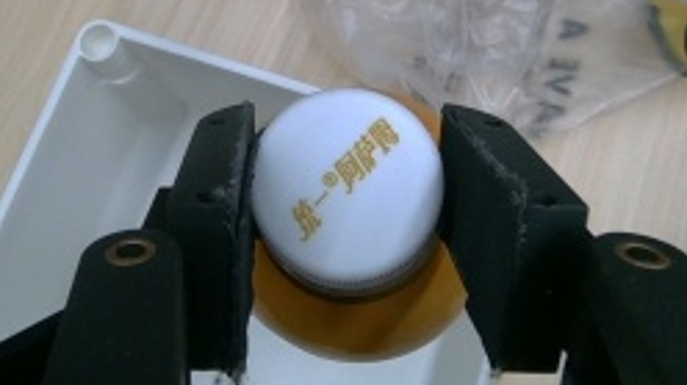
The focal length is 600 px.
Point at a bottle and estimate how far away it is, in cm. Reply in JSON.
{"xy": [358, 289], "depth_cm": 9.0}
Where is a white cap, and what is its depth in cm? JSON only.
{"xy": [347, 186], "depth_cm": 8.9}
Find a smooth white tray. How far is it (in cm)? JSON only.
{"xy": [142, 84], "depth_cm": 28.7}
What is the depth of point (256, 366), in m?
0.289
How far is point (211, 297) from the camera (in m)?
0.074
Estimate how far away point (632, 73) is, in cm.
28.9
